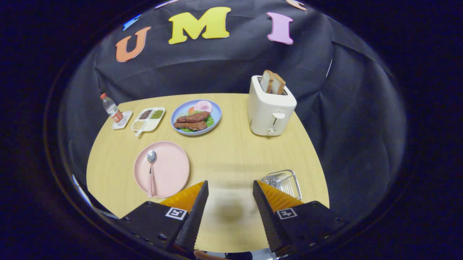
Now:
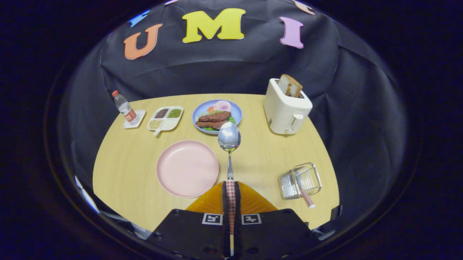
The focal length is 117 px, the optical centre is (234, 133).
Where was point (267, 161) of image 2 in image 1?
[243, 165]
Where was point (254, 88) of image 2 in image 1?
[243, 87]
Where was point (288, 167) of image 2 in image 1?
[268, 171]
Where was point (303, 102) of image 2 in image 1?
[285, 99]
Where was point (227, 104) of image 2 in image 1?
[208, 104]
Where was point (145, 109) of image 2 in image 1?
[132, 110]
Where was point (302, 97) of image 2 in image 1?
[286, 93]
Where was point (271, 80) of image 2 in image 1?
[253, 77]
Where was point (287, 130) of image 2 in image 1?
[268, 131]
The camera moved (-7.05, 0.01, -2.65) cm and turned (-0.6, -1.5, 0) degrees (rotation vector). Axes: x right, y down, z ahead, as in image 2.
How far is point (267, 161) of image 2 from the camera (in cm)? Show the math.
In image 1: (243, 165)
Lens distortion: too large to triangulate
Depth: about 36.7 cm
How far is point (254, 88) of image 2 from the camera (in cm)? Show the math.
In image 1: (243, 87)
Lens distortion: too large to triangulate
Depth: about 74.7 cm
